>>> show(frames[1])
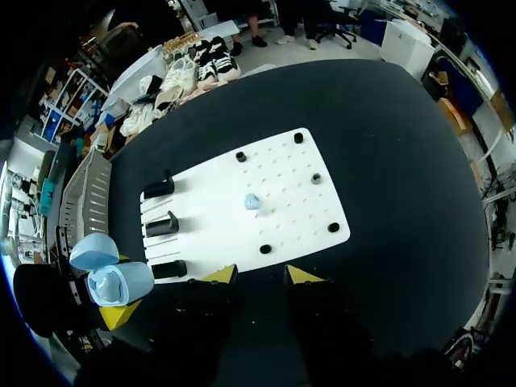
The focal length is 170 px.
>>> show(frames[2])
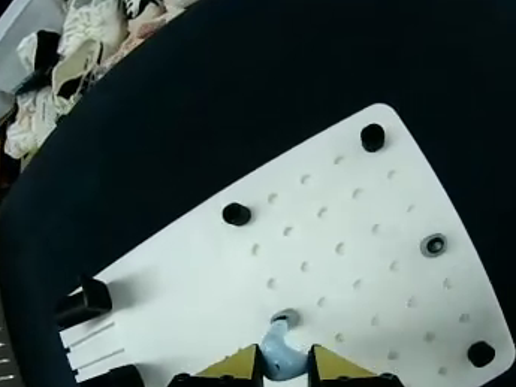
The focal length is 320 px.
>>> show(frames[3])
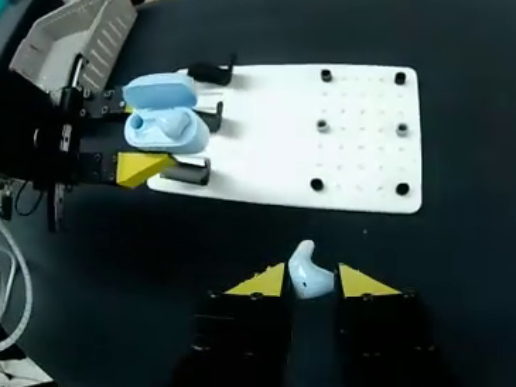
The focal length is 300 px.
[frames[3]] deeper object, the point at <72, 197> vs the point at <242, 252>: the point at <72, 197>
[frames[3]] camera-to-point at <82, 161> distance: 181 mm
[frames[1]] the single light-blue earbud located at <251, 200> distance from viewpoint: 175 mm
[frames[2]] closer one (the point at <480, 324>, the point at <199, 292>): the point at <480, 324>
